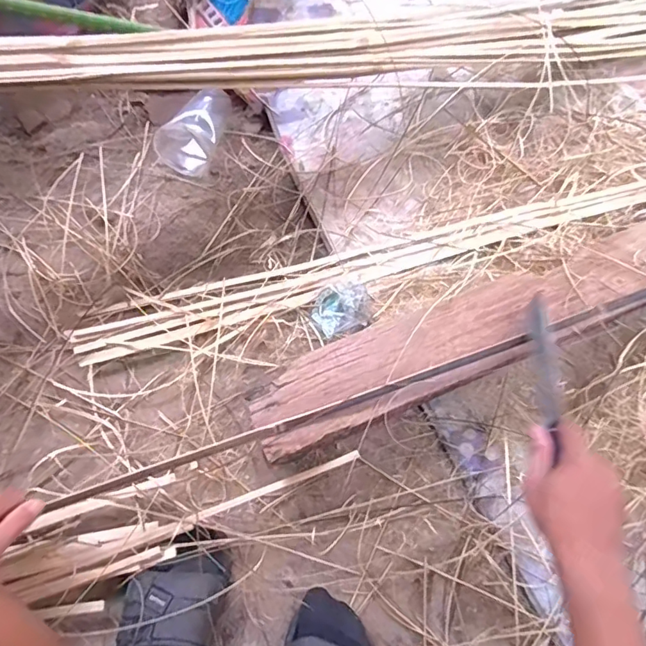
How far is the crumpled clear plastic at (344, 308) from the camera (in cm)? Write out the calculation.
Edge pixels: (310, 312), (371, 312)
True size ~ 8.9 cm
Size in the image = 371 - 310 = 61 px
Focal length ~ 500 px
Depth = focal length * true size / size in the image = 500 * 8.9 / 61 = 73.0 cm
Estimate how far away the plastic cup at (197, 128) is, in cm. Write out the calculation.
Edge pixels: (217, 89), (180, 174)
True size ~ 15.7 cm
Size in the image = sqrt((217 - 180)**2 + (174 - 89)**2) = 93 px
Depth = focal length * true size / size in the image = 500 * 15.7 / 93 = 84.4 cm
